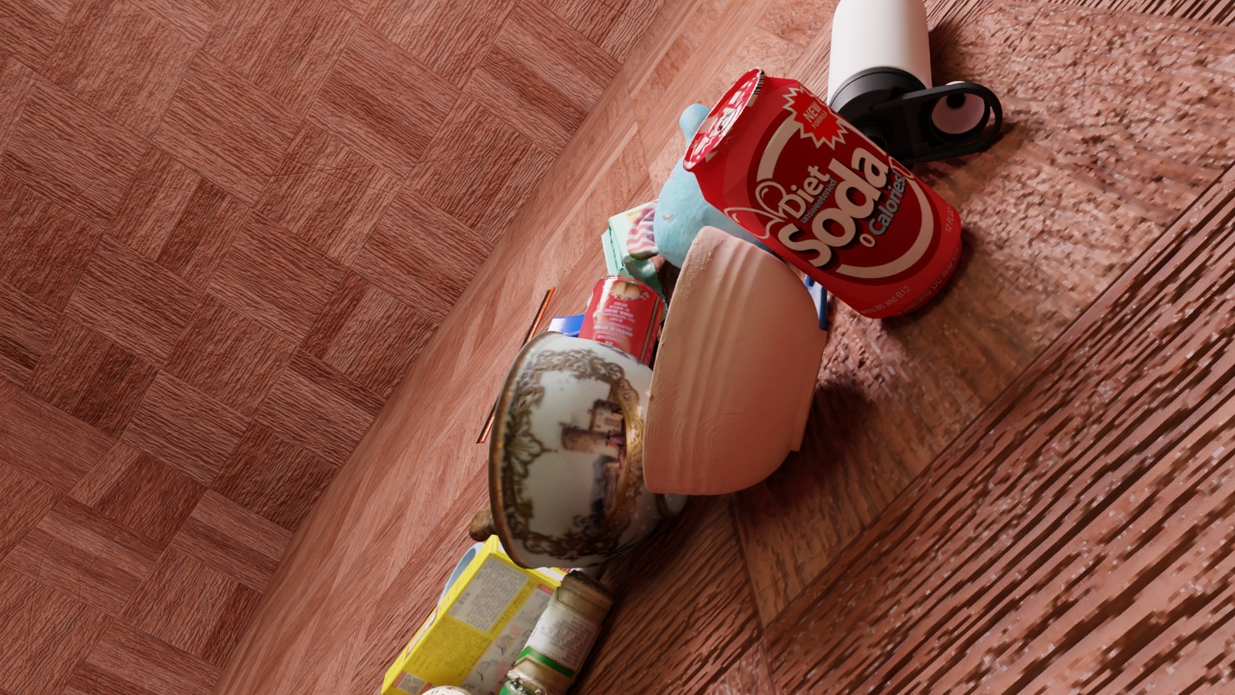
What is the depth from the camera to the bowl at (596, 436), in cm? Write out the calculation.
Edges: (577, 337), (577, 568)
Physical size across the line of sight ≈ 15.0 cm
Size in pixels = 568 - 337 = 231 px
Focal length ≈ 890 px
Distance from the camera = focal length * physical size / size in pixels = 890 * 15.0 / 231 = 57.8 cm
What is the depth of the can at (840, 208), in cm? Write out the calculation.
Edges: (711, 108), (938, 291)
Physical size across the line of sight ≈ 15.4 cm
Size in pixels = sqrt((938 - 711)^2 + (291 - 108)^2) = 292 px
Distance from the camera = focal length * physical size / size in pixels = 890 * 15.4 / 292 = 46.9 cm
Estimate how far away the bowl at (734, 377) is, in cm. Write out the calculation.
Edges: (741, 239), (680, 494)
Physical size across the line of sight ≈ 14.4 cm
Size in pixels = sqrt((741 - 680)^2 + (494 - 239)^2) = 262 px
Distance from the camera = focal length * physical size / size in pixels = 890 * 14.4 / 262 = 48.9 cm
